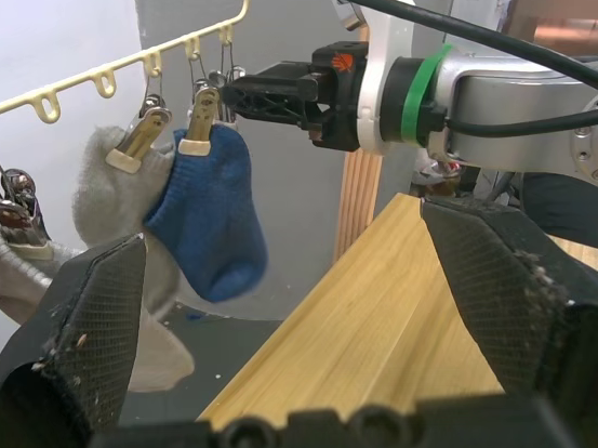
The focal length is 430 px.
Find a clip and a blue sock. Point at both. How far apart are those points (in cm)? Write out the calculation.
Clip: at (195, 144), depth ≈ 25.5 cm
Blue sock: at (204, 220), depth ≈ 28.5 cm
Difference in the image plane ≈ 4.6 cm
Depth difference = 28.5 - 25.5 = 3.0 cm
Total distance = √(difference in the image plane² + depth difference²) = √(4.6² + 3.0²) = 5.5 cm
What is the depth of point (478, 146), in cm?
21.5
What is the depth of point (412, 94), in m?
0.217
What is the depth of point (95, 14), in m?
0.917
